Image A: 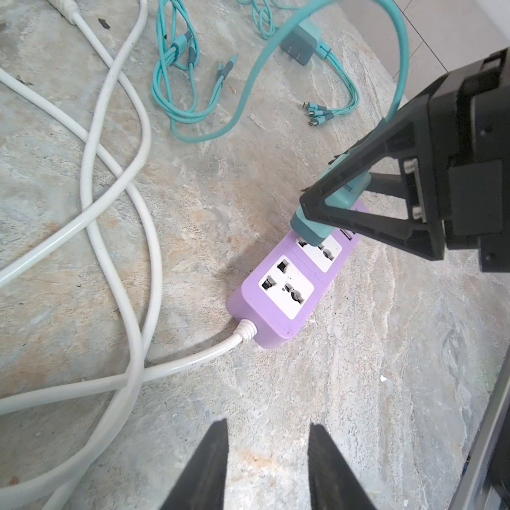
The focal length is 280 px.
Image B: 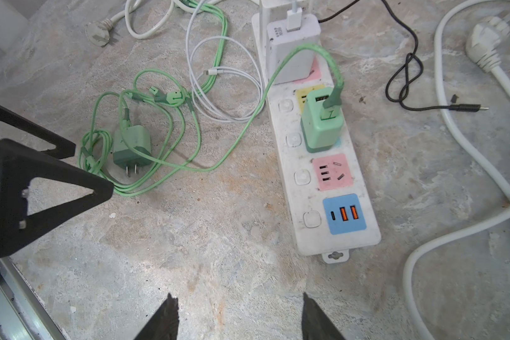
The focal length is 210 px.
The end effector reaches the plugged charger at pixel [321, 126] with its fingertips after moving 76 mm to the right, 49 mm up and 128 mm forward.
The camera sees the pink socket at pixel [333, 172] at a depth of 221 mm.
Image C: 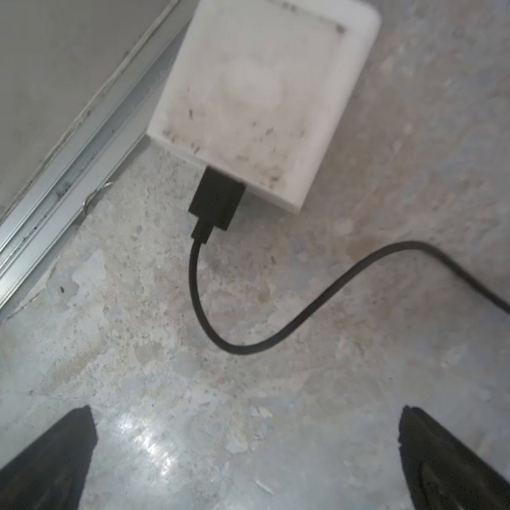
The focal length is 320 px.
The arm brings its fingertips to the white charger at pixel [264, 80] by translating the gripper 7 mm to the right, 84 mm up and 43 mm forward.
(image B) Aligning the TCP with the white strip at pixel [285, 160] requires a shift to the right.
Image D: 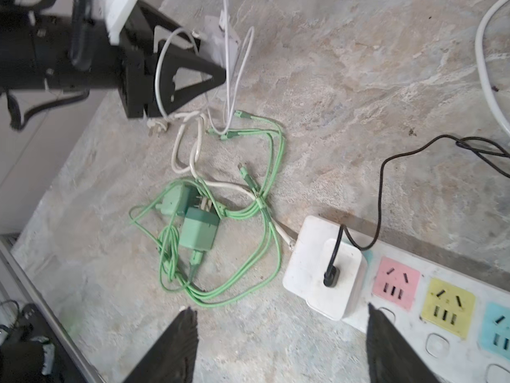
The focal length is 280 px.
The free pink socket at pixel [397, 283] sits 199 mm from the gripper's fingertips.
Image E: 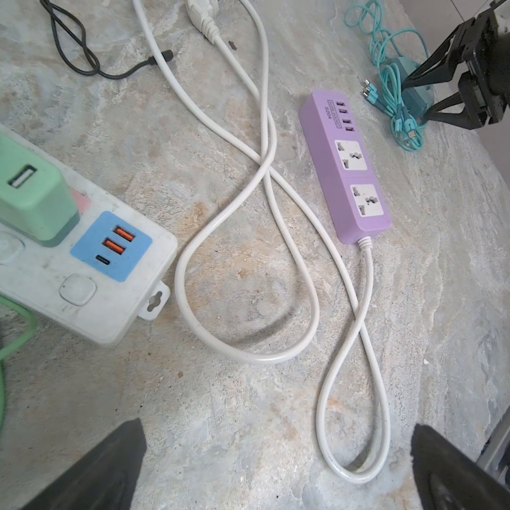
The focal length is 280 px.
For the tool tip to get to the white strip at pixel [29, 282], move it 134 mm to the left, 13 mm up and 77 mm forward.
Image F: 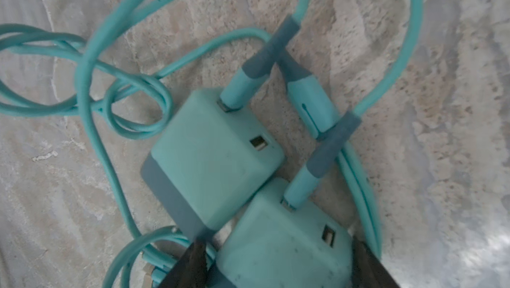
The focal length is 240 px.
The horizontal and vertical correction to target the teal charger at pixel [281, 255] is 2 mm to the right and 13 mm up.
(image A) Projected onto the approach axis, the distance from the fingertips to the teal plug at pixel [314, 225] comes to 118 mm.
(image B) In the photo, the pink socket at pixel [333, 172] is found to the right of the gripper.
